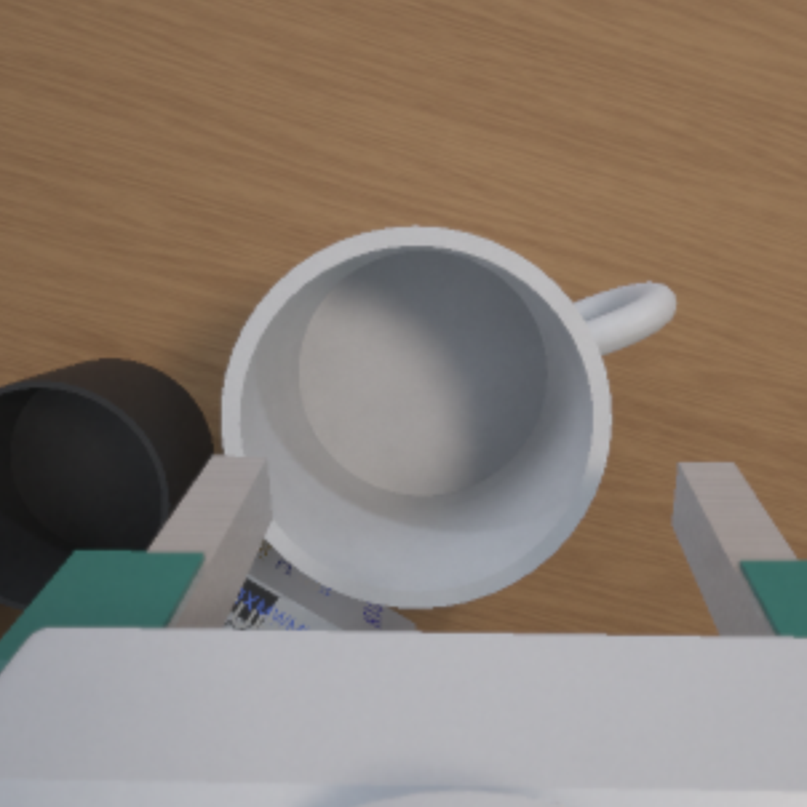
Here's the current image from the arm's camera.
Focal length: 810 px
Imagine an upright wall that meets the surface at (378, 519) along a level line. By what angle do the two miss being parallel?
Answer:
2 deg
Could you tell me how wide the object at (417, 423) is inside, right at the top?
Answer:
0.089 metres
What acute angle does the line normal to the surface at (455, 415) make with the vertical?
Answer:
0 deg
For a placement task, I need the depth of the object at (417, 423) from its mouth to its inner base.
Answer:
0.074 metres
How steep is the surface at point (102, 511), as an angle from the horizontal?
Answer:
0 deg
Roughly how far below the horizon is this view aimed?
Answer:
78 deg
